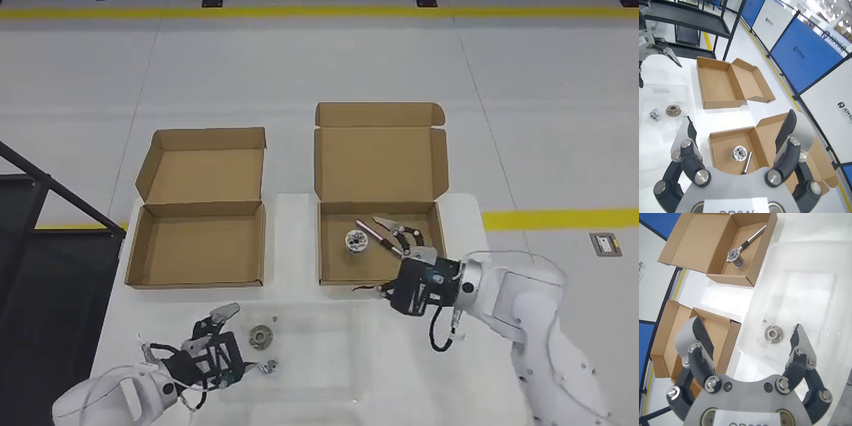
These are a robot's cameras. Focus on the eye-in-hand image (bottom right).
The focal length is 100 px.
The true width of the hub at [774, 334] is 0.05 m.
